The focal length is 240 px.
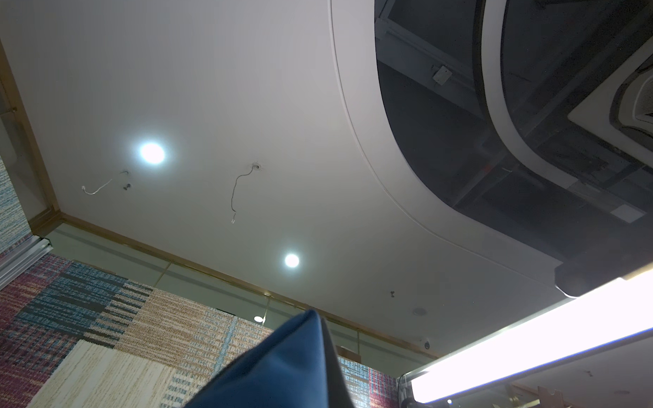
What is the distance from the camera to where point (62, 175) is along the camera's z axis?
1.91m

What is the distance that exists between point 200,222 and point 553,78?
9.214 feet

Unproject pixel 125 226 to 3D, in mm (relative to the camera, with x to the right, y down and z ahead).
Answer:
(-1959, 205, 2208)

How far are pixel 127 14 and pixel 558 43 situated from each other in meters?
2.89

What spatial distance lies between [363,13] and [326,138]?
0.63 meters

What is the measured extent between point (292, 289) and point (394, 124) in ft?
5.94

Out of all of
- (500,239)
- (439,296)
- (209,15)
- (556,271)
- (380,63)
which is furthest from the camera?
(439,296)

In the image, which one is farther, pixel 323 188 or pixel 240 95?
pixel 323 188

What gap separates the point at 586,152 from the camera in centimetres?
189.1

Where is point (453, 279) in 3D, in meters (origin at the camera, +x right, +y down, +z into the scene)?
(1.125, 0.627, 2.209)

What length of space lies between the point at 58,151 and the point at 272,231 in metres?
1.80

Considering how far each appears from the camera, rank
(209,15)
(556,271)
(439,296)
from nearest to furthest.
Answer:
(556,271) < (209,15) < (439,296)

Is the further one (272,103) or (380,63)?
(380,63)

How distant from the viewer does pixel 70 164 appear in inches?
72.23

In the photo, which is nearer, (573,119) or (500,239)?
(573,119)

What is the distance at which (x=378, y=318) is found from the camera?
269.9 cm

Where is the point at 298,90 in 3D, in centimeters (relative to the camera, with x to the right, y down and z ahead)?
(-16.6, -61.5, 134.1)

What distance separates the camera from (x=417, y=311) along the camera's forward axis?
2.56 m

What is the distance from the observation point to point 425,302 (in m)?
2.44

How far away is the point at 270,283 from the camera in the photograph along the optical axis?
2517 millimetres

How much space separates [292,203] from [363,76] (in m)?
0.98

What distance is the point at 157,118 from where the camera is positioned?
1.52m

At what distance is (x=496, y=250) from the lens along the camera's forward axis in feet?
6.45
